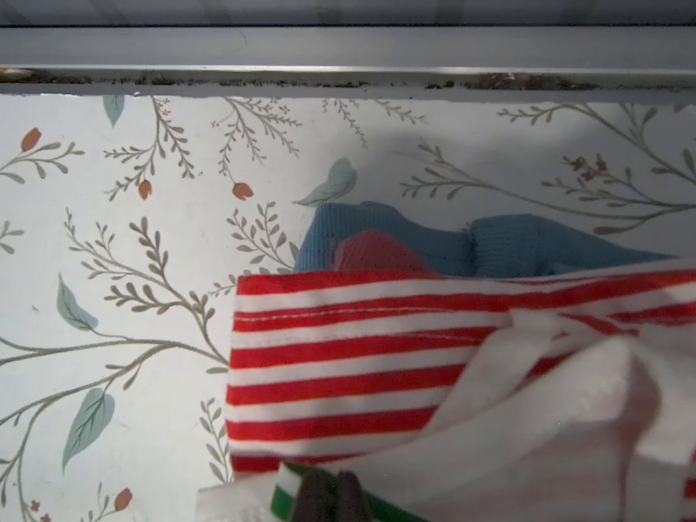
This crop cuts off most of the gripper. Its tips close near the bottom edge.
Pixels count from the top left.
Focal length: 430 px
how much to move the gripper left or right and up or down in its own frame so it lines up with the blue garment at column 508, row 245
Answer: right 2.3 in; up 1.0 in
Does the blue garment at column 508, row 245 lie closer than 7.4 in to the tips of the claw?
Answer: yes
